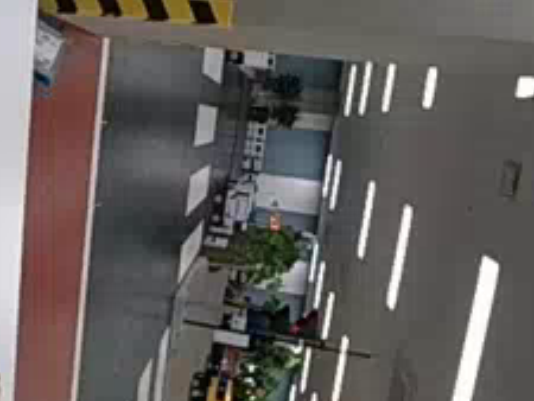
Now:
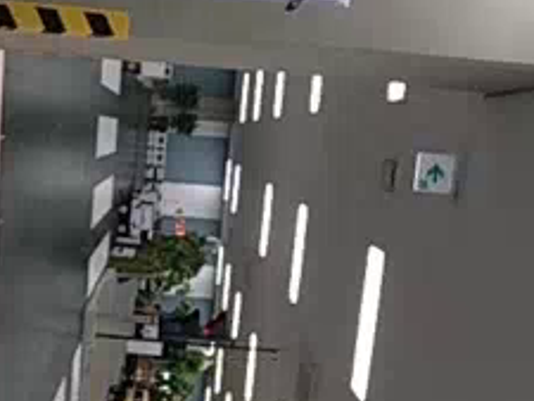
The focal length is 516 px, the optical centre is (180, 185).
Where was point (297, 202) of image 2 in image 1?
[402, 203]
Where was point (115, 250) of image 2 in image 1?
[207, 239]
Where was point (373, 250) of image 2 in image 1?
[487, 261]
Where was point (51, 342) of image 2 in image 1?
[140, 325]
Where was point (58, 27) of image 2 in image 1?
[161, 14]
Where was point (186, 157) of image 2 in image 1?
[285, 150]
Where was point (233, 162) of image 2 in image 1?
[334, 157]
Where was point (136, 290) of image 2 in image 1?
[226, 280]
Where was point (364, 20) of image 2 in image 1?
[493, 6]
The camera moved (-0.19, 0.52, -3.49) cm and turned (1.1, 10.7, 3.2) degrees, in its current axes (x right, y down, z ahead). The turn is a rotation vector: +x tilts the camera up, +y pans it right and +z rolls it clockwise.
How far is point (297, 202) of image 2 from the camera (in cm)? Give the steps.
In image 1: (402, 203)
Lens distortion: small
Without the rotation = (402, 203) rotated by (-1.1, -10.7, -3.2) degrees = (296, 202)
Shift in x = 296 - 297 = -1 px, too small to triangulate
Depth ≈ 685.8 cm
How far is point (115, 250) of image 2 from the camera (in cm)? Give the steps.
In image 1: (207, 239)
Lens distortion: small
Without the rotation = (207, 239) rotated by (-1.1, -10.7, -3.2) degrees = (113, 251)
Shift in x = 113 - 115 = -2 px, too small to triangulate
Depth ≈ 918.9 cm
